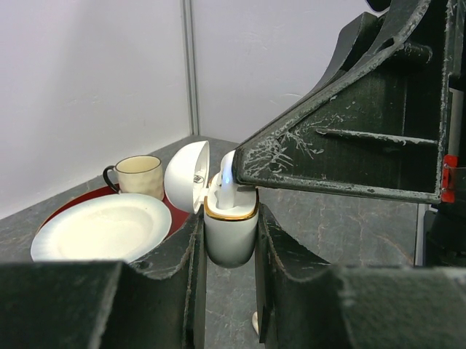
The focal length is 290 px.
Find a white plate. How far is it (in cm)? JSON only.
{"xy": [121, 225], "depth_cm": 50.3}
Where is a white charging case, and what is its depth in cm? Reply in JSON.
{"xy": [230, 228], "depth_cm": 10.7}
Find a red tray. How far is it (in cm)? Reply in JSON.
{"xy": [178, 216], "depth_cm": 55.3}
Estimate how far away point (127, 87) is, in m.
0.776
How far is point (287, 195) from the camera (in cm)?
63.7
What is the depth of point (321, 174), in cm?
11.2
